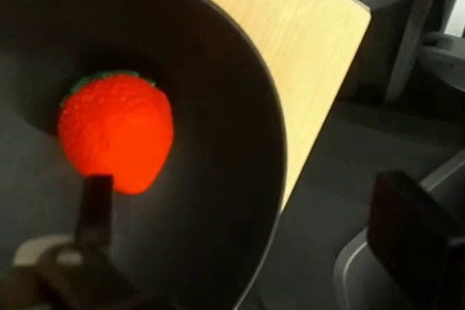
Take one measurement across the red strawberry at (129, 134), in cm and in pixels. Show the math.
Actual size ≈ 4.5 cm
Endpoints: (63, 102), (169, 153)
Apparent size = √((169 − 63)² + (153 − 102)²) = 118 px
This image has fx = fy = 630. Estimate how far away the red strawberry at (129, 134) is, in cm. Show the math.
Depth = focal length × actual size ÷ apparent size = 630 × 4.5 ÷ 118 = 24.0 cm
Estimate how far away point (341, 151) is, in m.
1.438
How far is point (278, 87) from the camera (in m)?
0.322
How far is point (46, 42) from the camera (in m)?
0.238
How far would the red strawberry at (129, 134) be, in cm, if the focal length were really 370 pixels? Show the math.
Depth = focal length × actual size ÷ apparent size = 370 × 4.5 ÷ 118 = 14.1 cm
